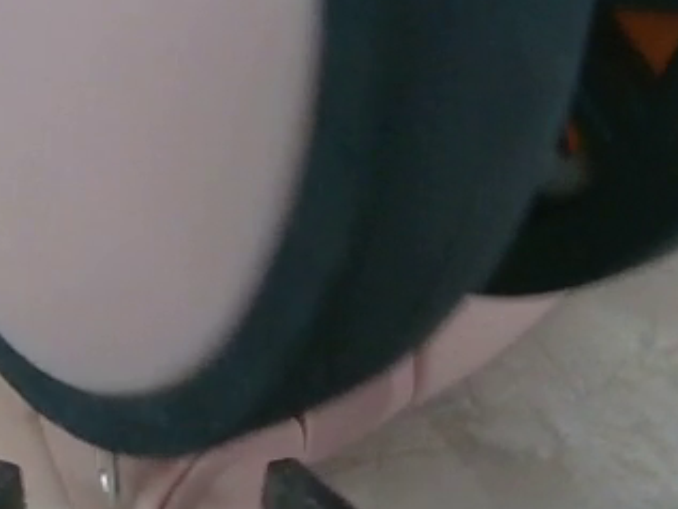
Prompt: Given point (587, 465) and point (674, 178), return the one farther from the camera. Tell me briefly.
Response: Point (587, 465) is further away.

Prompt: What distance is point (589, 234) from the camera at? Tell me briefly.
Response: About 75 mm.

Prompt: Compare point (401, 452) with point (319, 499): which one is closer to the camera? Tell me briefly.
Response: Point (319, 499) is closer.

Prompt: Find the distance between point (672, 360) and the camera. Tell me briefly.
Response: The depth is 257 mm.

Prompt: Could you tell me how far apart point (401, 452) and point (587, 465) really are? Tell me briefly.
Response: My estimate is 43 mm.

